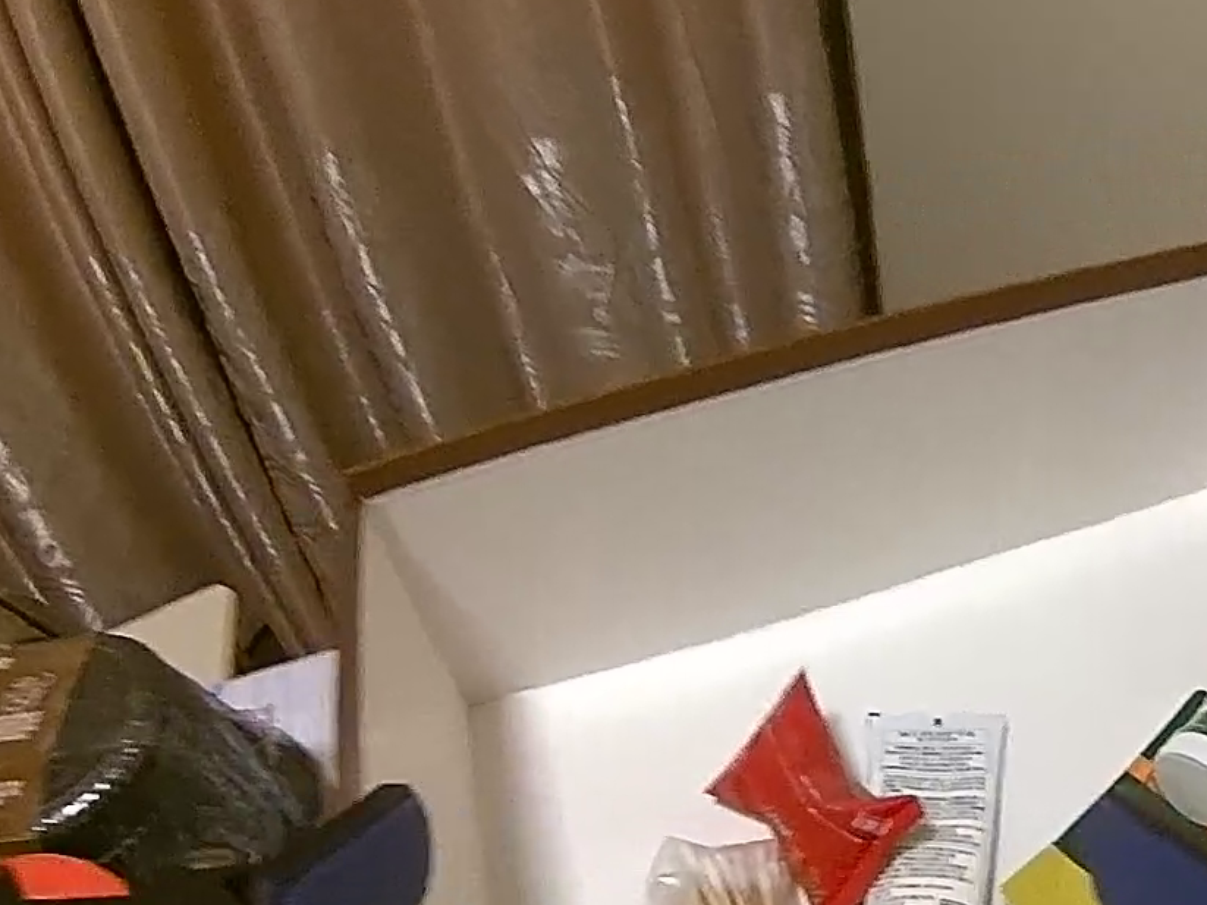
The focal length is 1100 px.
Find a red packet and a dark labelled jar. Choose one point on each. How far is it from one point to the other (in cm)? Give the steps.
Red packet: at (810, 801), depth ≈ 31.3 cm
Dark labelled jar: at (54, 728), depth ≈ 28.8 cm
Offset in the image plane ≈ 23.7 cm
Depth offset = 31.3 − 28.8 = 2.5 cm
Total distance = √(offset in the image plane² + depth offset²) = √(23.7² + 2.5²) = 23.8 cm
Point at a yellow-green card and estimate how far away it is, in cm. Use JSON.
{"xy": [1059, 896], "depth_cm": 30.1}
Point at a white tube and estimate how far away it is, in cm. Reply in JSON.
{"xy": [934, 889], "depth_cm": 29.4}
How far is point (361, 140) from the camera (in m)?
1.114
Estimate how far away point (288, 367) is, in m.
1.224
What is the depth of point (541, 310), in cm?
134.0
